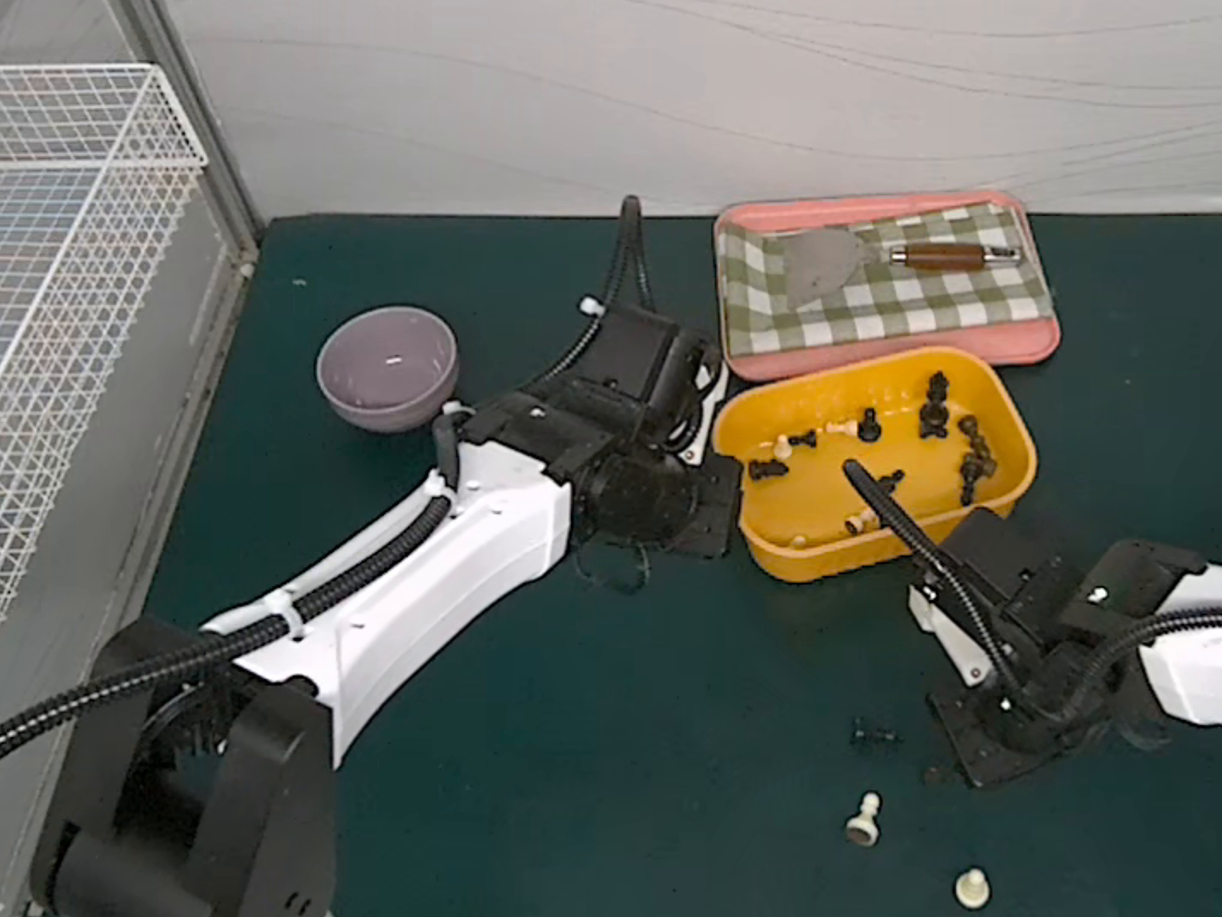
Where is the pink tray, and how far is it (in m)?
(801, 287), 1.176 m
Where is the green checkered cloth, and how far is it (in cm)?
(874, 302), 116.9 cm
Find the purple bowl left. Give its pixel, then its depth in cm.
(391, 367), 107.8 cm
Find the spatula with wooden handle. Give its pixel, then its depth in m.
(816, 261), 1.192 m
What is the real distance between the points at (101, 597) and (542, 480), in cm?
63.2
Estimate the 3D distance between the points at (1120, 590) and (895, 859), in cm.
33.6
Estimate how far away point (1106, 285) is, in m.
1.192
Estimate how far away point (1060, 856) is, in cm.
85.8
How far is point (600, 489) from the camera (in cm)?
63.5
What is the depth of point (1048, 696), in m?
0.637
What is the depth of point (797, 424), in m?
1.064
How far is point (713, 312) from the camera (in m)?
1.146
